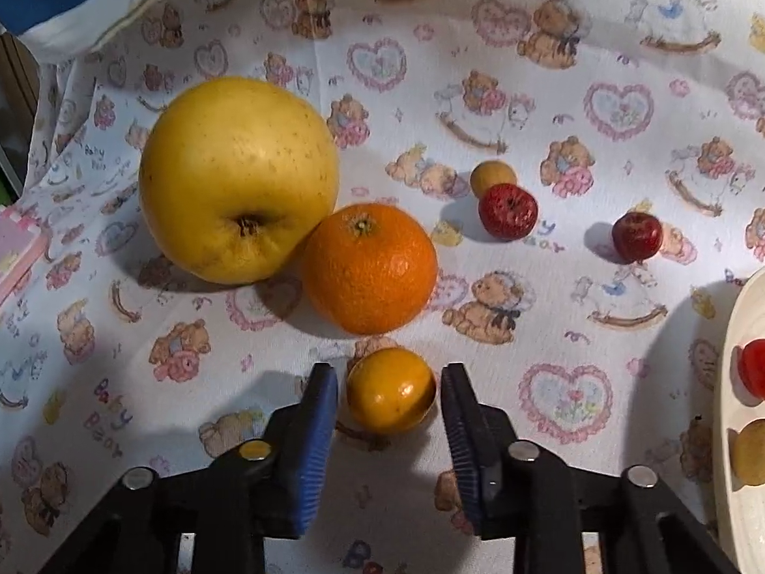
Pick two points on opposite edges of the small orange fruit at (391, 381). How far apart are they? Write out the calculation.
Actual size ≈ 2.7 cm
Edge pixels: (391, 347), (391, 436)
Apparent size = 436 - 347 = 89 px
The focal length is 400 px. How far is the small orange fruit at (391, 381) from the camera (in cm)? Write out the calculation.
Distance from the camera = focal length × actual size / apparent size = 400 × 2.7 / 89 = 12.1 cm
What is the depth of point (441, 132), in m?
0.21
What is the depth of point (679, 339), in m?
0.14
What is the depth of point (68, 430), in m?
0.13
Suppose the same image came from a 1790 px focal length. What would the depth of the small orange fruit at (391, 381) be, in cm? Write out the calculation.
Distance from the camera = focal length × actual size / apparent size = 1790 × 2.7 / 89 = 54.3 cm
